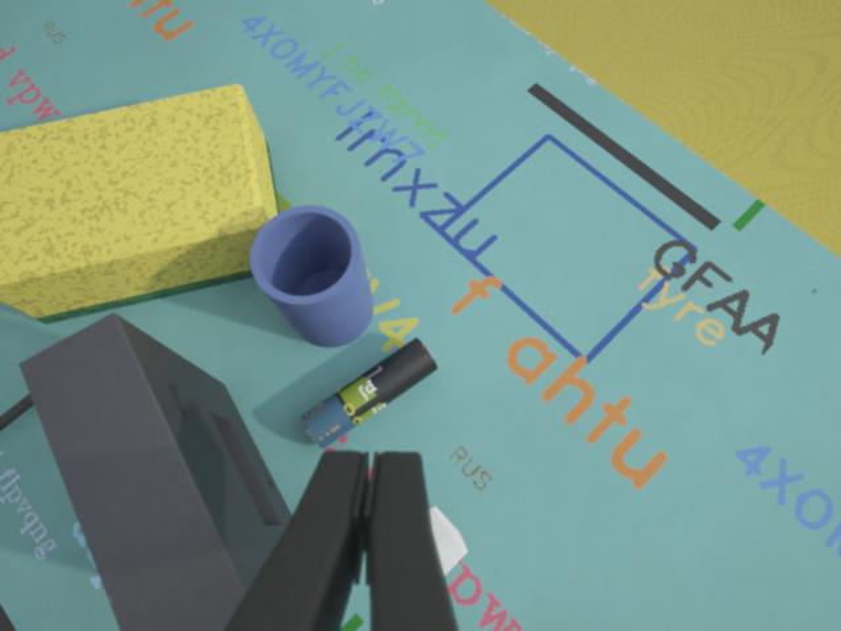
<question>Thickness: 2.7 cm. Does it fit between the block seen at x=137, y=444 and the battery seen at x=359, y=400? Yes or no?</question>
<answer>no</answer>
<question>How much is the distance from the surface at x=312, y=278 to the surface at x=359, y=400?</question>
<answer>5.6 cm</answer>
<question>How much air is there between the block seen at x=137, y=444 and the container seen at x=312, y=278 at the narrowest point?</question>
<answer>3.2 cm</answer>
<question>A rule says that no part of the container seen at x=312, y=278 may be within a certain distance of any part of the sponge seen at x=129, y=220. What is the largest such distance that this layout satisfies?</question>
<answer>0.8 cm</answer>
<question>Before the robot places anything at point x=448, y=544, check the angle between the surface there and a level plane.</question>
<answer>5°</answer>
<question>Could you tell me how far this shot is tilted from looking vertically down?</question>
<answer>20°</answer>
